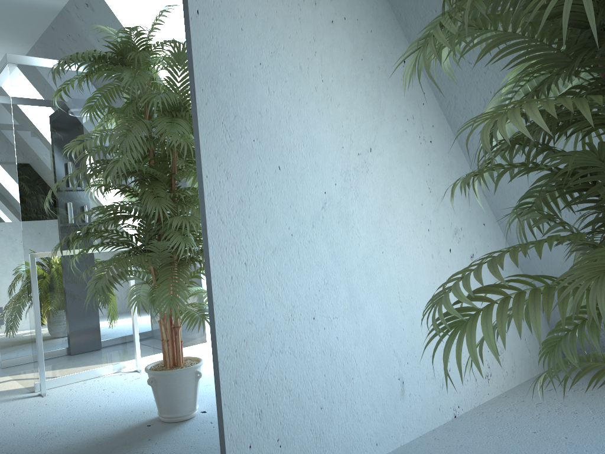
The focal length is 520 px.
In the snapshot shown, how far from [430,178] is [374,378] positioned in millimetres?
873

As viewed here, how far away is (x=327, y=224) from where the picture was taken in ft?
6.06

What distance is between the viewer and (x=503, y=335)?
80cm

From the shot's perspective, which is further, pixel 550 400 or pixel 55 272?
pixel 550 400

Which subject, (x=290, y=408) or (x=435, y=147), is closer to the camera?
(x=290, y=408)

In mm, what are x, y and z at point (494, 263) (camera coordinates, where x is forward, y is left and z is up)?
(875, -321, -62)

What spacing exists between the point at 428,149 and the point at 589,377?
1.48m

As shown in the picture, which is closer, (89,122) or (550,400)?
(89,122)

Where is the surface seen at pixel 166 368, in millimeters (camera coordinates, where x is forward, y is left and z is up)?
(1447, 376, -391)

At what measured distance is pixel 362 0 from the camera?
6.68 ft

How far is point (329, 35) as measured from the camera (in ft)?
6.26

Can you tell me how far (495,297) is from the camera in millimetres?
2541

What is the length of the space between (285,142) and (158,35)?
51cm

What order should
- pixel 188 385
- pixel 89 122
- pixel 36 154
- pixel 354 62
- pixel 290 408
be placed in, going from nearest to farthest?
1. pixel 36 154
2. pixel 89 122
3. pixel 188 385
4. pixel 290 408
5. pixel 354 62

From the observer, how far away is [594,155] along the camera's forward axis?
897 millimetres

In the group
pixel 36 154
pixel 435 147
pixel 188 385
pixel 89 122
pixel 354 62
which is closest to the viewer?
pixel 36 154

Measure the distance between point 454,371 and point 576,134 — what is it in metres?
1.32

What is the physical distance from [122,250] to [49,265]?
0.18 meters

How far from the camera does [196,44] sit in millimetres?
1548

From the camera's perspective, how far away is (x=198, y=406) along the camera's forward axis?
1.50m

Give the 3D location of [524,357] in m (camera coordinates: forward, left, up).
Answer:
(2.68, -1.14, -0.67)

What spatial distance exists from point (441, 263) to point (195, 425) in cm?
126

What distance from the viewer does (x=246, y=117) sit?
64.9 inches
